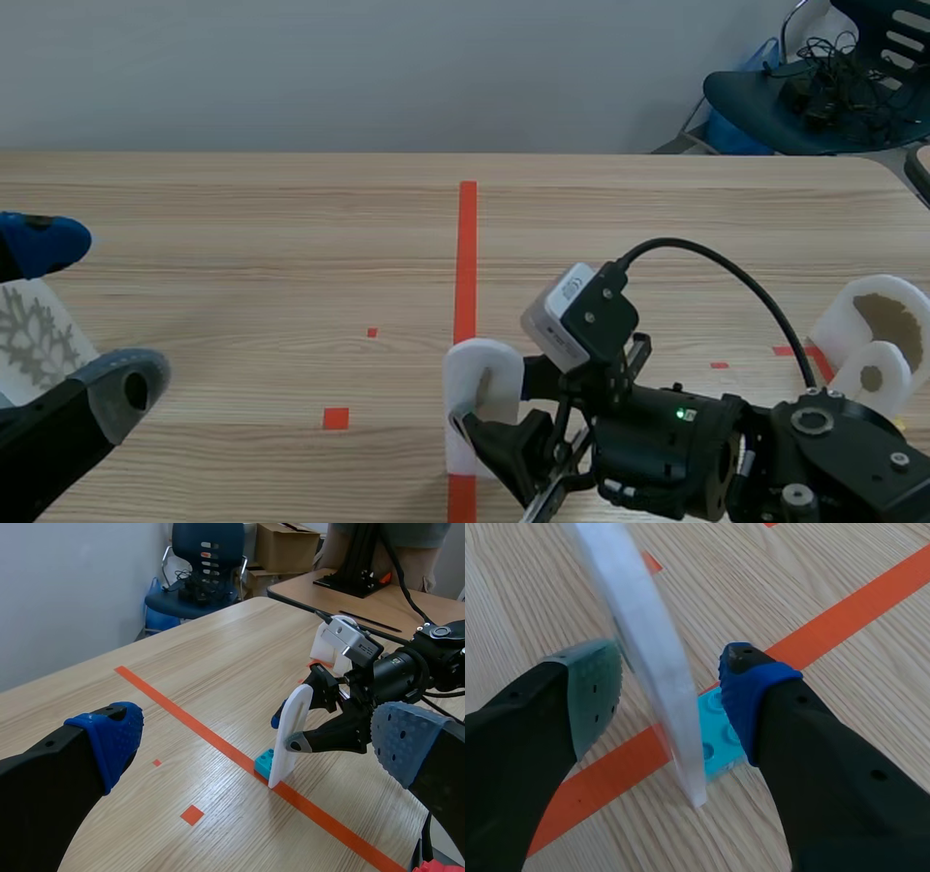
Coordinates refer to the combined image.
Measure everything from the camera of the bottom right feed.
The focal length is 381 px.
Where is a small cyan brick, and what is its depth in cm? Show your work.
Pixel: (718, 748)
Edge pixels: (699, 696), (727, 770)
Size in the image = sqrt((727 - 699)^2 + (770 - 696)^2) = 79 px
Physical size: about 3.7 cm
Distance = focal length * physical size / size in the image = 381 * 3.7 / 79 = 17.8 cm
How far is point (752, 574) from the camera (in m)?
0.23
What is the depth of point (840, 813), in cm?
6.2
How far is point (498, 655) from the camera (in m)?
0.21
